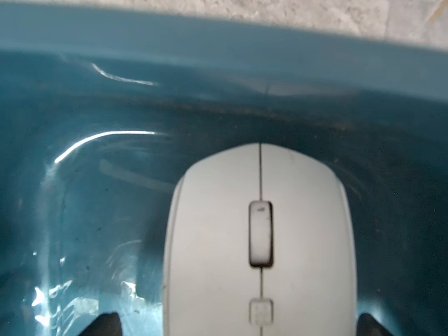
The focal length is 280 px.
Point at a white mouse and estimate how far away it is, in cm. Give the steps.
Pixel: (241, 208)
Edges: (163, 283), (356, 283)
Apparent size = 356 - 163 = 193 px
Actual size ~ 4.9 cm
Depth = focal length * actual size / apparent size = 280 * 4.9 / 193 = 7.1 cm
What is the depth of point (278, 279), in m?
0.069
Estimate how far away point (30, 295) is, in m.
0.109
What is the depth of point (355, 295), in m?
0.072
